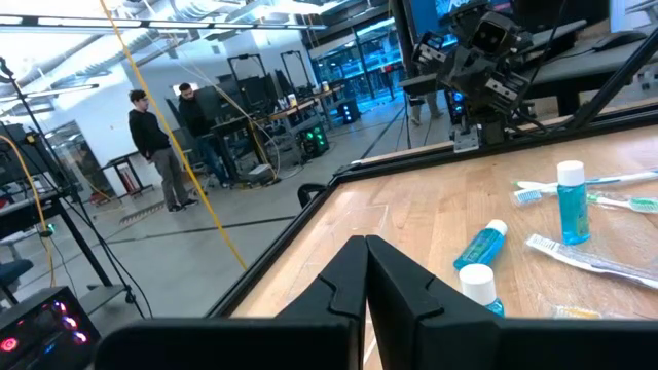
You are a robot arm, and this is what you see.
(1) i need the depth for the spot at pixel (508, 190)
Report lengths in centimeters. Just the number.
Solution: 52
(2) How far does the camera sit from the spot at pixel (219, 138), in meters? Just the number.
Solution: 4.47
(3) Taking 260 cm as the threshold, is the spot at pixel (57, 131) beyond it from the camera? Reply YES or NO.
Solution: YES
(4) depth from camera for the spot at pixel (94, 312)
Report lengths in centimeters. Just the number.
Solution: 246
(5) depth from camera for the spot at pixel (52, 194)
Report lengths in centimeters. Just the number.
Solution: 214
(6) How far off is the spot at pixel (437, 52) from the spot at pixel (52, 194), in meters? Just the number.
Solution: 2.57
